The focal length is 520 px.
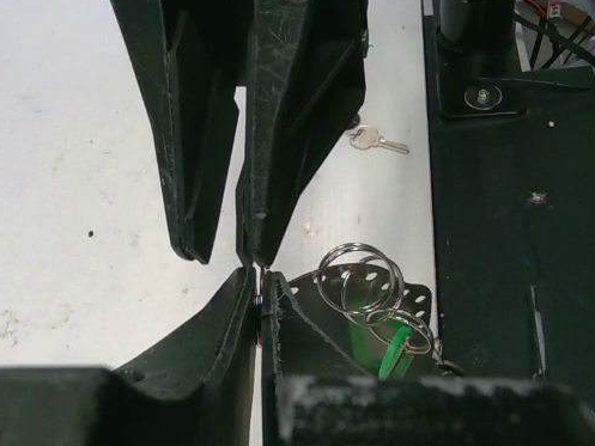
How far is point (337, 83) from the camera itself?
0.176 meters

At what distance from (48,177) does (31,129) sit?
0.278 feet

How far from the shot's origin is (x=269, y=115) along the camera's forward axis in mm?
143

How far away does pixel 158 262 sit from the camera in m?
0.434

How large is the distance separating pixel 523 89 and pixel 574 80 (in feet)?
0.134

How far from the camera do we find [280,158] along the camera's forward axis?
0.498 feet

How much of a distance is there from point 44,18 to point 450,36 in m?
0.535

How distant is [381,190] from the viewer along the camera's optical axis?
0.426 metres

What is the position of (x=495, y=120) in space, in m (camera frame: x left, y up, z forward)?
(-0.164, 0.086, 0.437)

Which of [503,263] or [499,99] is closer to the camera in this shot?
[503,263]

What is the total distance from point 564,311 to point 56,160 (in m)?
0.479

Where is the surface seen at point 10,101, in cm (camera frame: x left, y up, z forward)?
(34.3, 14.5, 60.1)

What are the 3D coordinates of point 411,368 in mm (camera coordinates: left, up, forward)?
(-75, -97, 347)

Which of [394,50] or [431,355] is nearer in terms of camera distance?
[431,355]

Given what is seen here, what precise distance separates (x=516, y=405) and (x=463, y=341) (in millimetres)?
338

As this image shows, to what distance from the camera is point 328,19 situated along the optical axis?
0.516 ft

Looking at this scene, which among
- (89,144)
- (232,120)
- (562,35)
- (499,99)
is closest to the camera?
(232,120)

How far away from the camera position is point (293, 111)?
0.153m

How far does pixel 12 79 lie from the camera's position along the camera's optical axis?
62.2cm

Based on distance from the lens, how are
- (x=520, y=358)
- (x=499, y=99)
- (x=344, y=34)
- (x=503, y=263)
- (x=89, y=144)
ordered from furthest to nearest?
(x=89, y=144), (x=499, y=99), (x=503, y=263), (x=520, y=358), (x=344, y=34)

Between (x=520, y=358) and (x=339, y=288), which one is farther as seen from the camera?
(x=339, y=288)

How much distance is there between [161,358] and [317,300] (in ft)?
1.018

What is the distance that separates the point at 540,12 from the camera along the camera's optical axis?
1.614ft
